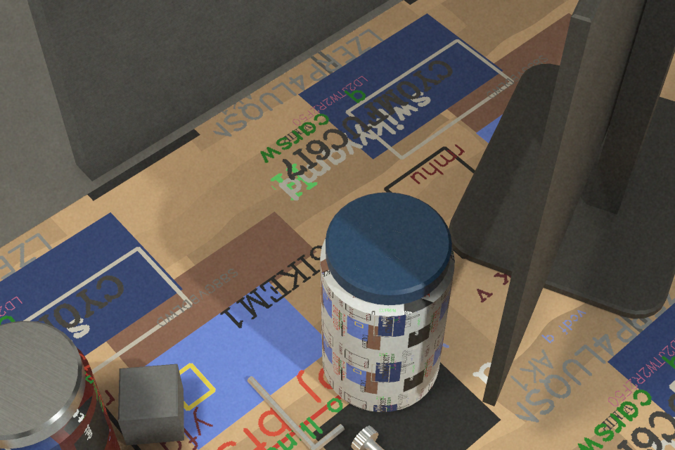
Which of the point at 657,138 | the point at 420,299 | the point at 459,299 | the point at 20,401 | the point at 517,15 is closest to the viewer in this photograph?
the point at 20,401

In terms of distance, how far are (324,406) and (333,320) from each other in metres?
0.099

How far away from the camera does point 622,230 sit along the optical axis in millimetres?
842

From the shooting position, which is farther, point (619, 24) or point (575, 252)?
point (575, 252)

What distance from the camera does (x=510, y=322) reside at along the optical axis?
1.968 ft

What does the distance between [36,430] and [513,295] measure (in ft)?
0.890

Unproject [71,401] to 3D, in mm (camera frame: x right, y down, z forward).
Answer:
(-149, 99, 618)

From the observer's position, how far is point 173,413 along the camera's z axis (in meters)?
0.718

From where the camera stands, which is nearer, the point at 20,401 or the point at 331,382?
the point at 20,401

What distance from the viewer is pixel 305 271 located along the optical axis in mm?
831

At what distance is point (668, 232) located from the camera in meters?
0.841

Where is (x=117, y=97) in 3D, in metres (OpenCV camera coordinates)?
(-0.369, -0.213, 1.842)

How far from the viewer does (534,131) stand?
0.902 metres

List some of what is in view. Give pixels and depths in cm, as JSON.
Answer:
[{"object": "hex key", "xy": [292, 422], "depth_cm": 75.2}]

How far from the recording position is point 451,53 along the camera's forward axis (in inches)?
38.16

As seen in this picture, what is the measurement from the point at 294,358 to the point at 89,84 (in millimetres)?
1104

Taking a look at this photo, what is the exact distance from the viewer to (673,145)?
0.893 meters

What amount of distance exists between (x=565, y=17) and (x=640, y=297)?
30.7 centimetres
